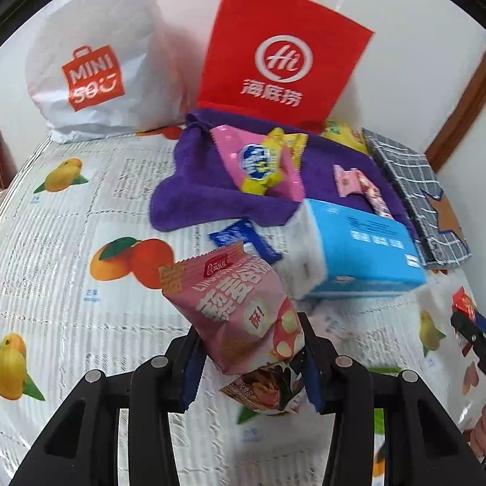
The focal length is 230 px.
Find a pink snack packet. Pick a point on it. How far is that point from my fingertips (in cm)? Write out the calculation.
Where the fingertips would meet: pixel (250, 319), depth ≈ 13.1 cm
Pink snack packet: pixel (240, 310), depth ≈ 8.8 cm
Forward = object depth - fingertip depth = 8.8 - 13.1 = -4.3 cm
Right of the fingertips ≈ -0.4 cm
Down from the fingertips ≈ -1.5 cm
Distance = sqrt(forward^2 + right^2 + down^2) = sqrt((-4.3)^2 + (-0.4)^2 + (-1.5)^2) = 4.6 cm
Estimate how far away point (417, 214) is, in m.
0.32
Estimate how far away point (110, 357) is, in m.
0.14
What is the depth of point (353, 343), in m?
0.21
